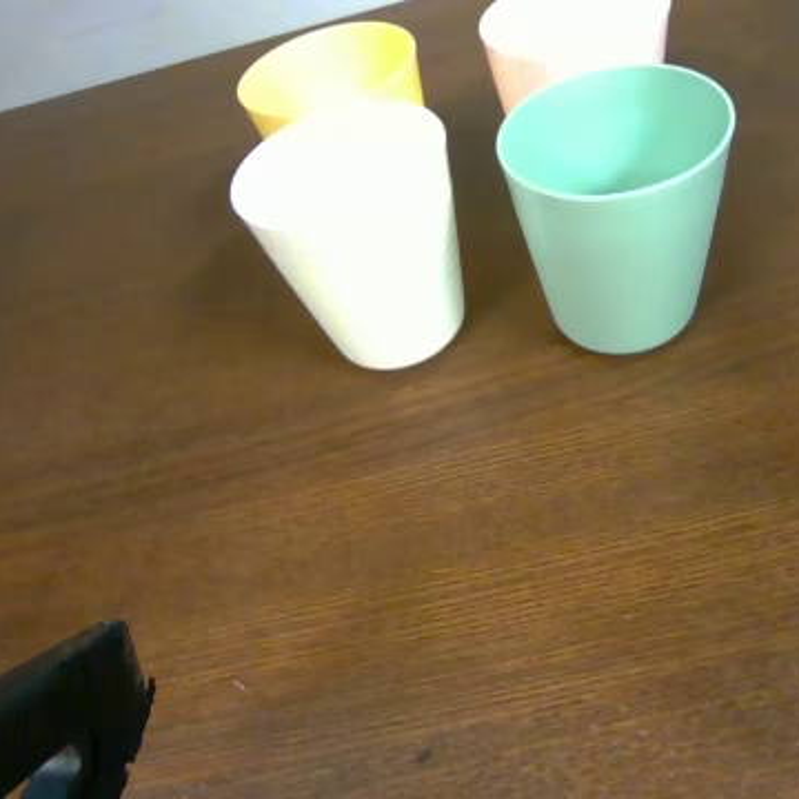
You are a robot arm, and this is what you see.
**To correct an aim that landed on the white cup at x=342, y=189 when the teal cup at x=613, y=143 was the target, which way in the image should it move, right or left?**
right

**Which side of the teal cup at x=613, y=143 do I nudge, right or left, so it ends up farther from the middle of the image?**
left

